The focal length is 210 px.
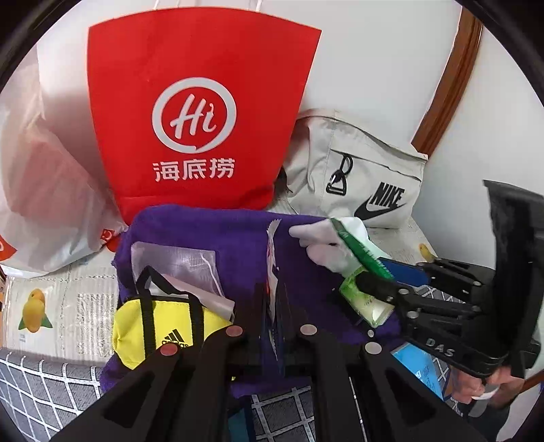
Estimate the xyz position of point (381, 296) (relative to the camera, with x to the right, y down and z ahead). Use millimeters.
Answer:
(89, 48, 143)

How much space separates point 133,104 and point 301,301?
0.286m

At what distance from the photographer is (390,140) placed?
29.5 cm

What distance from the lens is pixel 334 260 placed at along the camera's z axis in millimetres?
251

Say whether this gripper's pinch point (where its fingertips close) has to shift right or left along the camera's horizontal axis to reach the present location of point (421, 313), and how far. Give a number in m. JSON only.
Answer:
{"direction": "right", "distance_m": 0.099}

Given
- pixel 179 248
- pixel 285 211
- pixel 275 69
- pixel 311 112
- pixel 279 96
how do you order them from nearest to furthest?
pixel 275 69, pixel 279 96, pixel 179 248, pixel 311 112, pixel 285 211

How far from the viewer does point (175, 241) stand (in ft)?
0.798

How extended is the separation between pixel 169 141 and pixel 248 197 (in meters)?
0.133

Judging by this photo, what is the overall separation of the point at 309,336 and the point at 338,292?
20.9cm

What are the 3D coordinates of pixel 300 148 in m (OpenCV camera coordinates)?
(0.049, -0.135, 0.298)

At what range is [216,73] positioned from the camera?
0.144 metres

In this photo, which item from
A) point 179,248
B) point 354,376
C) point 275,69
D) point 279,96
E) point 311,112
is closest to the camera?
point 354,376

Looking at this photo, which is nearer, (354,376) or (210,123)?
(354,376)

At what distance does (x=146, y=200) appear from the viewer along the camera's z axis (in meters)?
0.236

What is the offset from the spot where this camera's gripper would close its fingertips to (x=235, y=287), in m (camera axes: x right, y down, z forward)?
(-0.039, 0.025, 0.107)

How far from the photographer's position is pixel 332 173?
292 mm

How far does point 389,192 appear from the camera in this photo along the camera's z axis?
1.043 ft

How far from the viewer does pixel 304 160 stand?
298mm

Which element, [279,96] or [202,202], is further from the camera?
[202,202]

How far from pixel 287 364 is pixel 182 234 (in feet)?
0.730

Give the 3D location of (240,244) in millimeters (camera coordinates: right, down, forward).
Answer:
(-37, 11, 276)

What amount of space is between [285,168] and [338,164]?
8.1 cm

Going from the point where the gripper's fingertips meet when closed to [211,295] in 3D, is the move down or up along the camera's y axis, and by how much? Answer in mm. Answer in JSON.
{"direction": "down", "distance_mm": 20}

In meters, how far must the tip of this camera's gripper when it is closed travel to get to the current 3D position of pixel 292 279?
0.138

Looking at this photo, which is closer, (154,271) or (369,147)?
(154,271)

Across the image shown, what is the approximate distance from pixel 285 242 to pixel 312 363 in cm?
23.3

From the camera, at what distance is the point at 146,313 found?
0.147 meters
